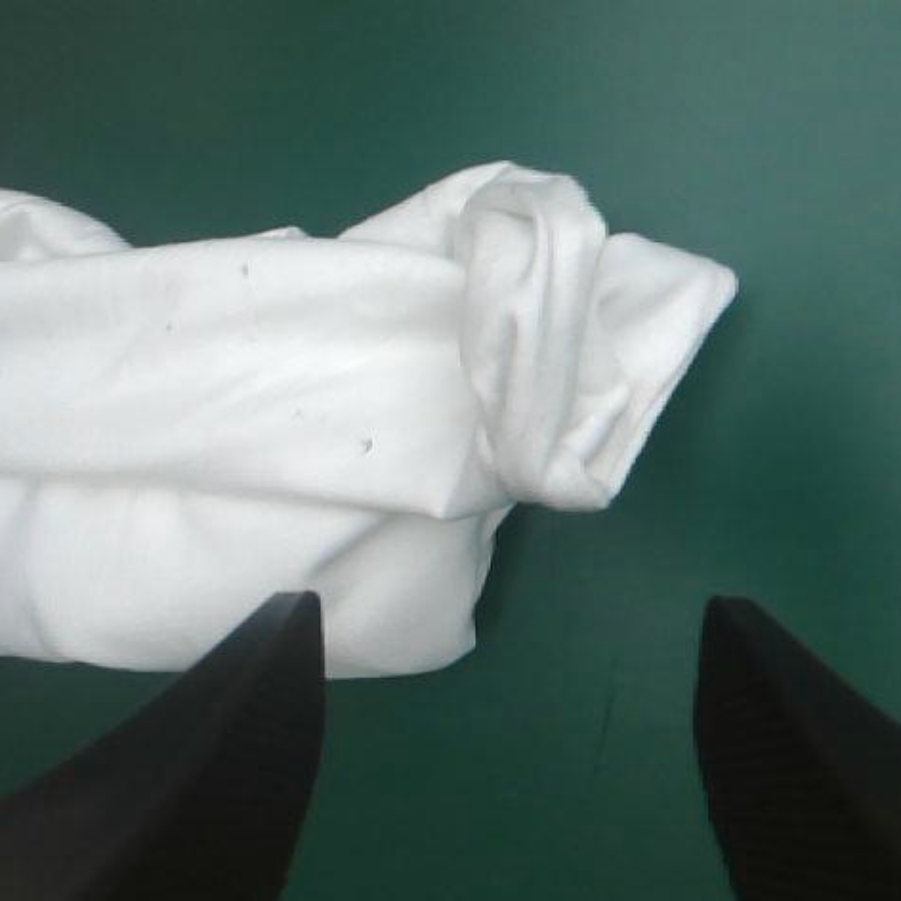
Operator: how far should the hand go to the side and up or down to be in front of the T-shirt at x=541, y=344
Round it. Write numbers in words.
Robot: Right one centimetre; up three centimetres
Operator: How far does the arm still need to advance before the fingertips are even with the T-shirt at x=541, y=344? Round it. Write numbers in words.
Robot: Five centimetres
